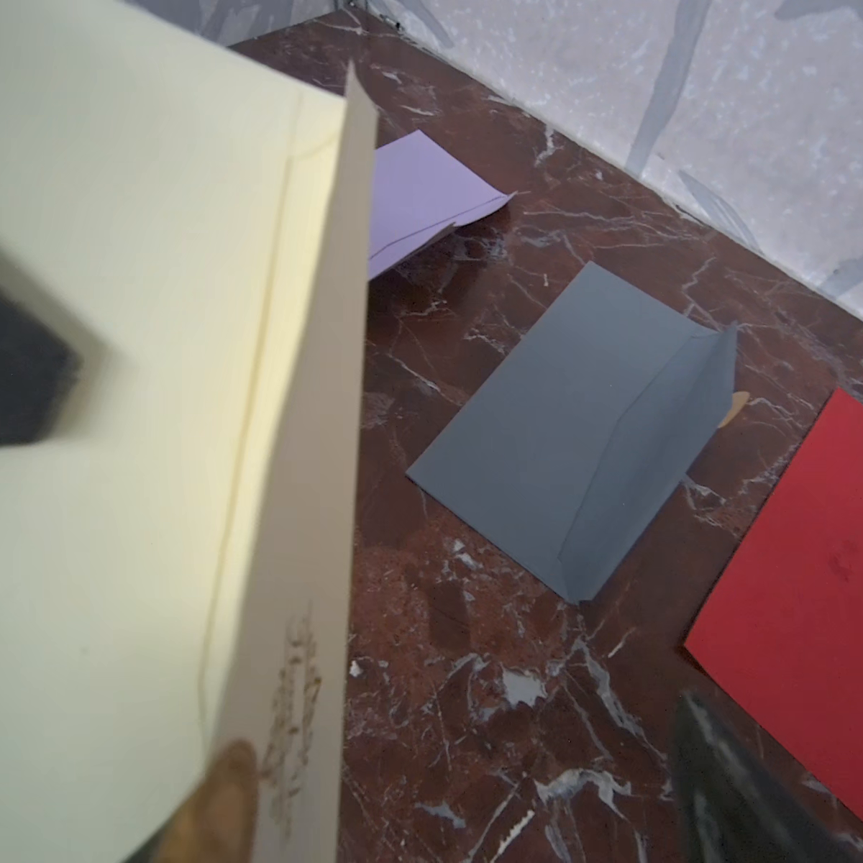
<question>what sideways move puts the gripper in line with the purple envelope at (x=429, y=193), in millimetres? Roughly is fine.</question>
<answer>Left 51mm</answer>
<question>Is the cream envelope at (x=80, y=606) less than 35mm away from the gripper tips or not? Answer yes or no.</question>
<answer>No</answer>
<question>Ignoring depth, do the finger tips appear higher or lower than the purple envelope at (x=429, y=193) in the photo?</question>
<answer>Lower</answer>
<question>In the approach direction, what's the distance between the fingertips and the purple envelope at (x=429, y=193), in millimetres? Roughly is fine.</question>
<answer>371mm</answer>
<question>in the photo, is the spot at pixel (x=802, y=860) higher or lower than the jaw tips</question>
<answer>Lower</answer>
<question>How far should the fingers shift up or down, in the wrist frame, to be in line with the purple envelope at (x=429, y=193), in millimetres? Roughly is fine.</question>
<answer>Up 76mm</answer>
